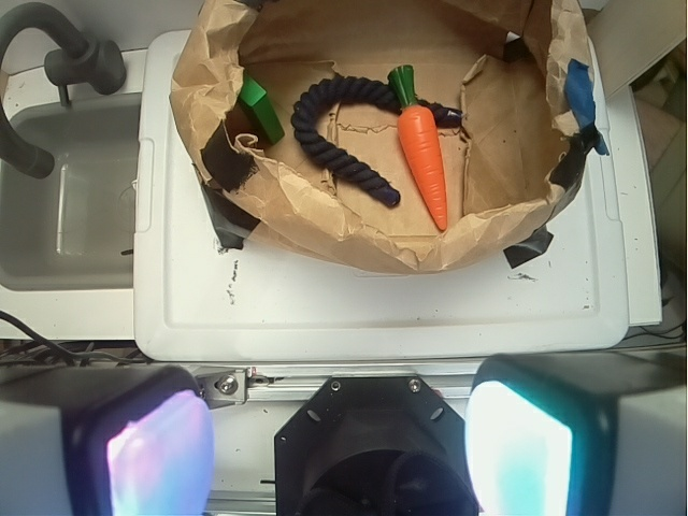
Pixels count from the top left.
dist the dark faucet at (66, 60) to the white tray at (375, 311): 33.7 centimetres.
dist the green block at (259, 108) to the brown paper-lined bowl at (355, 231): 13.5 centimetres.
dist the point at (427, 398) to the carrot at (424, 156): 17.5 centimetres.
dist the point at (669, 299) to the point at (650, 225): 6.5 centimetres.
dist the point at (571, 49) to the point at (243, 410): 32.9 centimetres.
dist the point at (100, 18) to the point at (85, 211): 19.4 centimetres.
